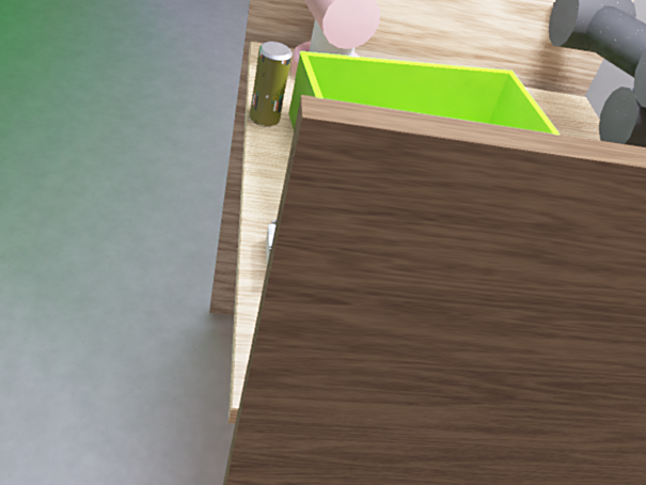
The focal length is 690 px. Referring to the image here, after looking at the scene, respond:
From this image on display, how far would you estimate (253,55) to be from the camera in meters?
1.35

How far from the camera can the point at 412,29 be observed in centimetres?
141.5

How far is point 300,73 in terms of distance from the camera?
1.14 meters

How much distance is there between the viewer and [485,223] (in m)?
0.38

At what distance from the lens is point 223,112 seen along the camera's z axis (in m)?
2.73

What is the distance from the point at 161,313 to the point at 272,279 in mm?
1605

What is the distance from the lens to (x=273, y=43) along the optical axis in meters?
1.12

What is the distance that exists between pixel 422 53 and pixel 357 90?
1.043 feet

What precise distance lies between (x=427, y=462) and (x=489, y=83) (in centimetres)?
86.7

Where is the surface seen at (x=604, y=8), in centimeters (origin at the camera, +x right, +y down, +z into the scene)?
(47.2, -39.3, 114.4)

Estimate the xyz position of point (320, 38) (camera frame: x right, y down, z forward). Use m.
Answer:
(-0.004, -0.373, 1.270)

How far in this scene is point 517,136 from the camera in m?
0.36

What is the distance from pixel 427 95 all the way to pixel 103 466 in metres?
1.09

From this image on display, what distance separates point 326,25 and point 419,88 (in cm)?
19.7

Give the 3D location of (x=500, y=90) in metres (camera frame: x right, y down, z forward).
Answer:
(0.328, -0.281, 1.269)

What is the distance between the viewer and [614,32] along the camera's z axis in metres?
1.09

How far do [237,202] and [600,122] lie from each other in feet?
2.93

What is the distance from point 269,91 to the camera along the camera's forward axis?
1126 millimetres
